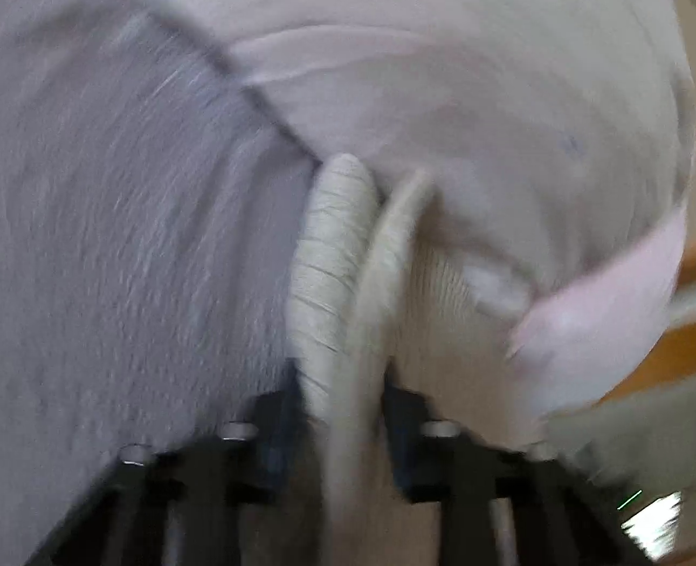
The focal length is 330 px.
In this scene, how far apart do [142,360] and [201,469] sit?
3.4 cm

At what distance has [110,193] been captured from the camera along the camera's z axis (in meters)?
0.076

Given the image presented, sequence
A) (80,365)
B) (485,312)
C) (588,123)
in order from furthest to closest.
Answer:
1. (485,312)
2. (588,123)
3. (80,365)

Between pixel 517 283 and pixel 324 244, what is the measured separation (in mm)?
198

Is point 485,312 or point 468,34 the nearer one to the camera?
point 468,34

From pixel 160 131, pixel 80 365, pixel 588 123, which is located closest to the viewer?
pixel 80 365

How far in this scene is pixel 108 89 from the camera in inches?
3.01

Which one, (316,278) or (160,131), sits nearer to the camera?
(160,131)

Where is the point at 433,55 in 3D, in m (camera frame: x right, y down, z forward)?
(0.035, -0.091, 0.108)

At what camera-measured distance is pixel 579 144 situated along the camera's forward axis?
0.147 metres

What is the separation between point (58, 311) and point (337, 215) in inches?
4.47

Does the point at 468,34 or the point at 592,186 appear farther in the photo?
the point at 592,186

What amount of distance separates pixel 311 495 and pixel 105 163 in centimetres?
12.6

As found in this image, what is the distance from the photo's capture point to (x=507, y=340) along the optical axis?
35.5cm

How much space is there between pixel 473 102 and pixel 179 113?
122mm

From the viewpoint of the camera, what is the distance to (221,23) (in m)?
0.100

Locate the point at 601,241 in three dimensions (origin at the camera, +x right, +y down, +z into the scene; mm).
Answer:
(232, -38, 239)

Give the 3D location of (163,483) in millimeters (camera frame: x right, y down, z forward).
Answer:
(-44, 49, 61)

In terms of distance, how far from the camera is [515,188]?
0.553 ft

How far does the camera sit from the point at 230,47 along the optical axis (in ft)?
0.362

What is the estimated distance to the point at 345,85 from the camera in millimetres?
122

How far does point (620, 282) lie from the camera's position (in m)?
0.331

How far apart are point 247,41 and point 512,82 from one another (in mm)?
117
